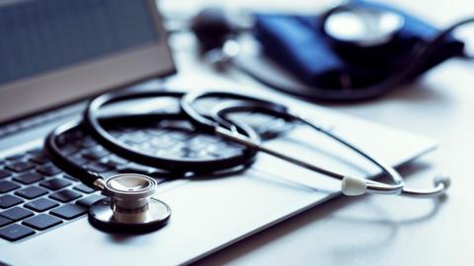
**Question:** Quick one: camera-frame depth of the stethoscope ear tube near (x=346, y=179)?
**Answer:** 0.659 meters

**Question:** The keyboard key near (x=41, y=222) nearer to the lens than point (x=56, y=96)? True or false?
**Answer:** True

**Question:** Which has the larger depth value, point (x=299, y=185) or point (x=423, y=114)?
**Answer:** Point (x=423, y=114)

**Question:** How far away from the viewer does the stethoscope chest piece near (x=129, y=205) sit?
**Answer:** 0.620 meters

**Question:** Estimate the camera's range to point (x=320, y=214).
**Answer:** 0.669 meters

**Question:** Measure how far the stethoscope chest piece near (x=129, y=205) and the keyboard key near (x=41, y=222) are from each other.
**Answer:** 0.049 meters

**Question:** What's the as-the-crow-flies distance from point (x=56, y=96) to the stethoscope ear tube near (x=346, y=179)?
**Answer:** 0.232 meters

